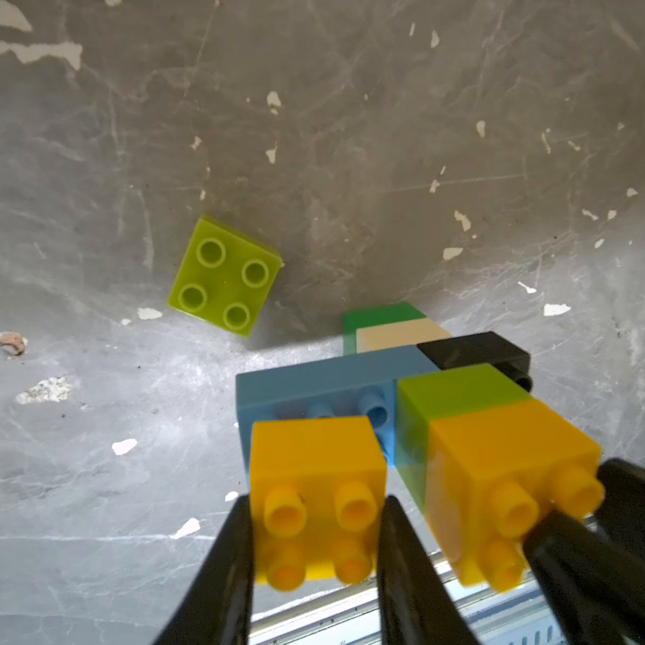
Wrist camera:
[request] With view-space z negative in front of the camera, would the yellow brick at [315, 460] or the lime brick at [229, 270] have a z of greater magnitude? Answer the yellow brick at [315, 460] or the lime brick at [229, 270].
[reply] The lime brick
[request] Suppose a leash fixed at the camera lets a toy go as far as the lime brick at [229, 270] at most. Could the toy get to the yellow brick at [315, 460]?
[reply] Yes
